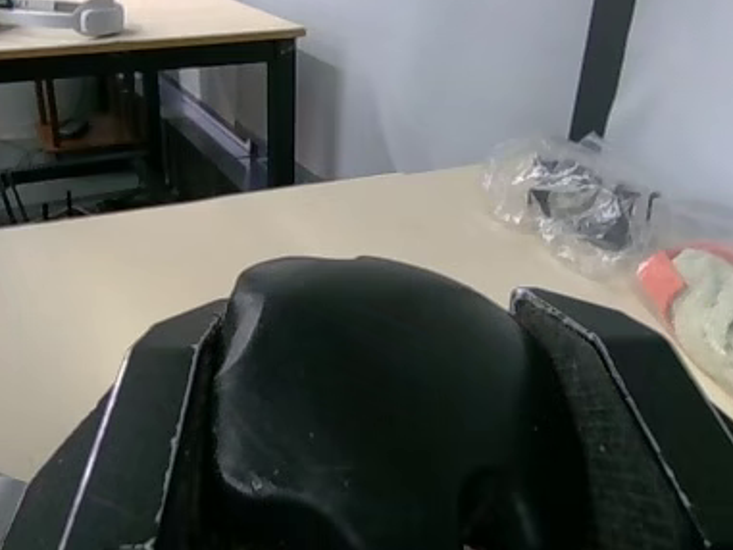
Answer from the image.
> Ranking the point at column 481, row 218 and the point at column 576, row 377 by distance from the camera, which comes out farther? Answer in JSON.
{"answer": "point at column 481, row 218"}
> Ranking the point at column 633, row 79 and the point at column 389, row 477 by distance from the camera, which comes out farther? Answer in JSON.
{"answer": "point at column 633, row 79"}
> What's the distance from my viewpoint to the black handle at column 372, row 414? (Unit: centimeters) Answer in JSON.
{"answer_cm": 7.0}
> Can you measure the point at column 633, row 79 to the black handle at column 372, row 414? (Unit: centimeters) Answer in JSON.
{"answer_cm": 112.4}
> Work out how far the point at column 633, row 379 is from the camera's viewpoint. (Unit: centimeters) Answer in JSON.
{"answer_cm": 7.1}
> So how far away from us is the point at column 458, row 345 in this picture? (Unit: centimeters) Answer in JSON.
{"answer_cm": 7.9}
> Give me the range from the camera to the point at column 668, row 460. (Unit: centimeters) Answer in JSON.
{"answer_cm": 6.4}
